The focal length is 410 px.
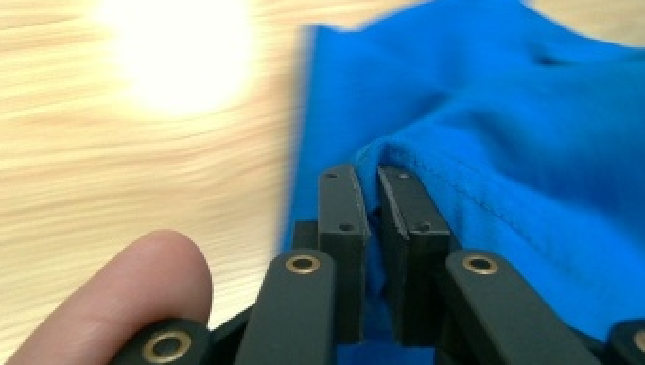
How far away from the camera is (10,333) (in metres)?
0.11

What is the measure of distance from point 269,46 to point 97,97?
78mm

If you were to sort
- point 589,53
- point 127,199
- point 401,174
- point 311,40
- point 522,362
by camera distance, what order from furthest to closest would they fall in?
1. point 589,53
2. point 311,40
3. point 127,199
4. point 401,174
5. point 522,362

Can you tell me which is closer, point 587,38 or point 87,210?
point 87,210

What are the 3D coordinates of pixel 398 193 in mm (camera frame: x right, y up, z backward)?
(18, -3, -96)

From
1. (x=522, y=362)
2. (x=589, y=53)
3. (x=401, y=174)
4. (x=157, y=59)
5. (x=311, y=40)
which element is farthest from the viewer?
(x=589, y=53)

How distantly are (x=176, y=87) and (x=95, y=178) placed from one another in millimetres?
50

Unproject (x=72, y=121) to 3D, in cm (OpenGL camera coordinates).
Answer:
(-8.9, 2.2, -14.7)

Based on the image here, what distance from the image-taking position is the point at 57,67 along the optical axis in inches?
6.30

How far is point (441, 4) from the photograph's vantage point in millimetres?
224

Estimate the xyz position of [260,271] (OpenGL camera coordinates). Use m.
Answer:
(-0.019, -0.028, -0.128)

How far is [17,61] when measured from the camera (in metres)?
0.16

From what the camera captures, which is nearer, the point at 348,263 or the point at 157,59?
the point at 348,263

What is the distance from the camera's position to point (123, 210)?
0.430 feet

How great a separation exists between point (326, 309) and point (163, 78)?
0.14 m

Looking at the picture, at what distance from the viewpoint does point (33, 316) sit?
109mm

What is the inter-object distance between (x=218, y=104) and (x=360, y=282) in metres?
0.11

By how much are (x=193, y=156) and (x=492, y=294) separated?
11.5cm

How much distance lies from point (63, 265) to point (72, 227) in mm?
12

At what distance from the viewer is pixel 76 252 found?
0.12m

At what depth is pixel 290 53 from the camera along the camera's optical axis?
0.19 metres

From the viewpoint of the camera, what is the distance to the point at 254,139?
0.520 feet

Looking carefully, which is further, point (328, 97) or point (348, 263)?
point (328, 97)
